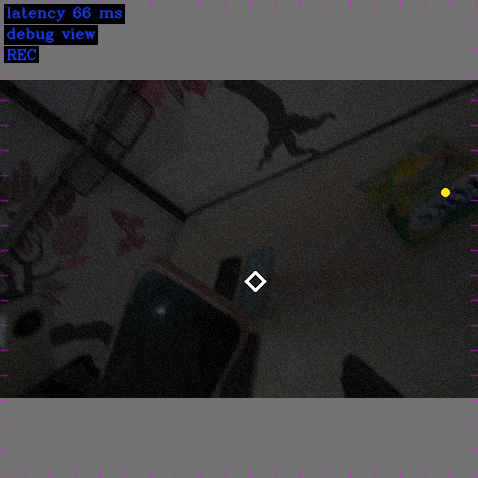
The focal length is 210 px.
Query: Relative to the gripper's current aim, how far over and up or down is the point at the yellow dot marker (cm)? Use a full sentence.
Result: Along its own axes, the gripper should go toward the point at the yellow dot marker by 28 cm right and 2 cm up.
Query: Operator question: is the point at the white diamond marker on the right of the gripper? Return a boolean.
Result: true
